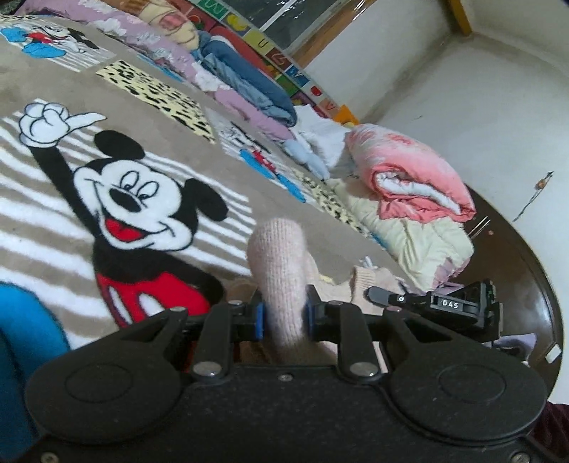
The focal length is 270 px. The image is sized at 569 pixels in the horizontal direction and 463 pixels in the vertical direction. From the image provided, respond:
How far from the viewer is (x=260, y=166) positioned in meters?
0.552

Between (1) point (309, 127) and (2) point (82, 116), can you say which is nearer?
(2) point (82, 116)

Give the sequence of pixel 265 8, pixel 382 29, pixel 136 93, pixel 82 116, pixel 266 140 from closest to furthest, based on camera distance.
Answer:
pixel 82 116
pixel 136 93
pixel 266 140
pixel 265 8
pixel 382 29

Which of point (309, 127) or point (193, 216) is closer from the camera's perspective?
point (193, 216)

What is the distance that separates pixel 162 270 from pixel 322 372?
4.95 inches

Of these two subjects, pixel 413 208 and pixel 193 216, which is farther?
pixel 413 208

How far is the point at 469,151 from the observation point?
1.286 meters

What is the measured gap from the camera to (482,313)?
8.62 inches

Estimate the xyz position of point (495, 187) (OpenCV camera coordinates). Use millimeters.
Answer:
(1168, -233, 1124)

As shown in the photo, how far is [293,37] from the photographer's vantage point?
4.386 feet

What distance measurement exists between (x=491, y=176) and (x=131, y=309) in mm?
1665

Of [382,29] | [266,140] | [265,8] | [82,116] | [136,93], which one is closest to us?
[82,116]

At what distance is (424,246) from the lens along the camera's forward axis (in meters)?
0.866

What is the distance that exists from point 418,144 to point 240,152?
2.950 ft

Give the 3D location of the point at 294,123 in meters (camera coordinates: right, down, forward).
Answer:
(0.041, -0.499, 1.178)

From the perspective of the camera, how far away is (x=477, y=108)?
129.4 cm

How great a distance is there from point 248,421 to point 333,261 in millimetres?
377

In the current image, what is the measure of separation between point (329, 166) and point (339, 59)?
34.30 inches

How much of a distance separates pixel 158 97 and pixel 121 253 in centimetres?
43.1

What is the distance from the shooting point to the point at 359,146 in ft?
3.578

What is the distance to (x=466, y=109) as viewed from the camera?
52.99 inches

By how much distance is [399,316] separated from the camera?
0.090 metres

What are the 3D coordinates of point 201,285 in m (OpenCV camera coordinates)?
(-0.056, 0.037, 0.168)
